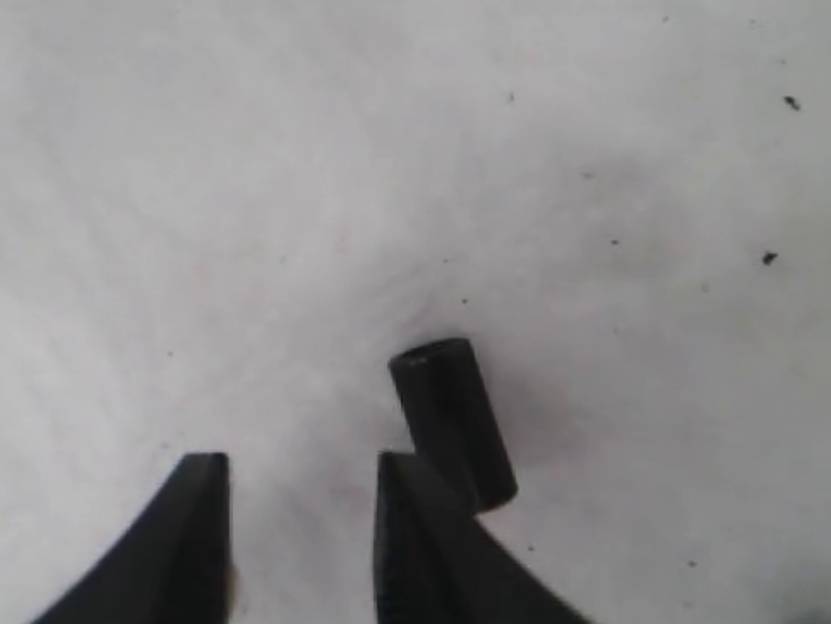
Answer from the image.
Measure the width of the black sleeve located at <453, 426> from the image.
Answer: 1.8 cm.
Longest side of the black sleeve located at <453, 426> — how long?
[1] 1.7 cm
[2] 0.8 cm
[3] 3.6 cm
[4] 0.4 cm
Answer: [3] 3.6 cm
Say the depth of the black sleeve located at <453, 426>.
[1] 17.3 cm
[2] 9.3 cm
Answer: [1] 17.3 cm
